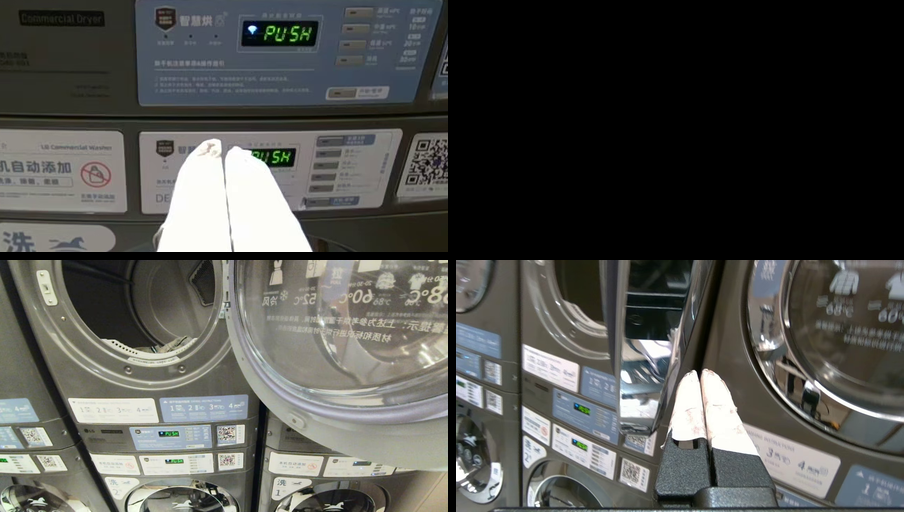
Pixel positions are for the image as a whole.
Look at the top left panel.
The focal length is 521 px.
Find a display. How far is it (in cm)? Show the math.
Position in the image: (290, 33)
Endpoints: (242, 34), (316, 34)
Apparent size = 316 - 242 = 74 px
Physical size ≈ 6.9 cm
Distance from the camera = focal length × physical size / apparent size = 521 × 6.9 / 74 = 48.6 cm
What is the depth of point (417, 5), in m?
0.466
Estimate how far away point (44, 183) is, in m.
0.565
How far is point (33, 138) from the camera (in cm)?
53.1
